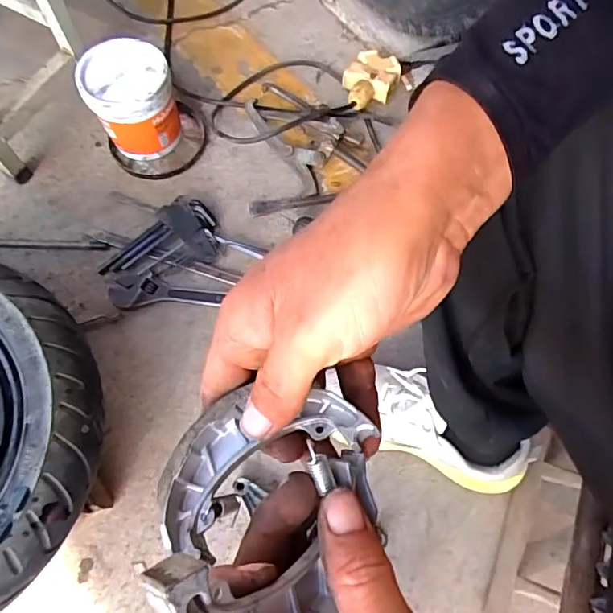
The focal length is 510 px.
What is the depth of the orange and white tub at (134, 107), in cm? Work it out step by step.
Edges: (129, 37), (129, 159)
True span ≈ 17.6 cm
Apparent span = 159 - 37 = 122 px
Distance = focal length × true span / apparent span = 510 × 17.6 / 122 = 73.6 cm
